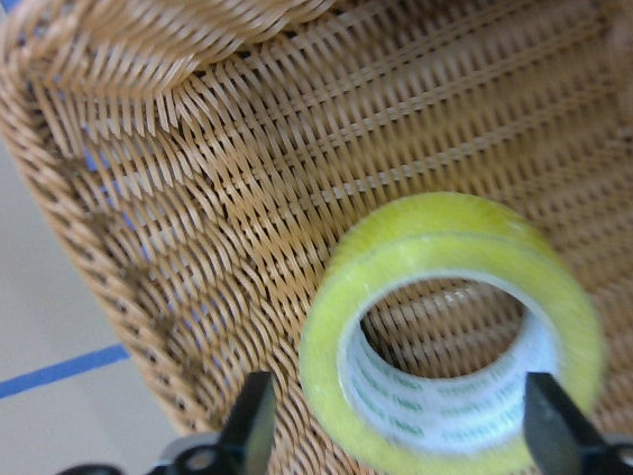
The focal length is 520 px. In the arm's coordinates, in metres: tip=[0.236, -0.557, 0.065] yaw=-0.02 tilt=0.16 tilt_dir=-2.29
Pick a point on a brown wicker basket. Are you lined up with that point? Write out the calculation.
Brown wicker basket: pixel (212, 101)
Where the gripper would land: (402, 289)
Error right in the image ≈ -0.082 m
Error up in the image ≈ 0.087 m
Image right, in the arm's axes = (cos(yaw), sin(yaw)) = (cos(-0.02), sin(-0.02)) = (1.000, -0.020)
Image up, in the arm's axes = (-sin(yaw), cos(yaw)) = (0.020, 1.000)
Move = error right * image right + error up * image up = -0.082 * (1.000, -0.020) + 0.087 * (0.020, 1.000) = (-0.080, 0.089) m
Goal = tip + move = (0.236, -0.557) + (-0.080, 0.089) = (0.156, -0.468) m
Distance to move = sqrt((-0.080)^2 + 0.089^2) = 0.120 m
Lined up (within 0.02 m)? 0.120 >= 0.02, so no
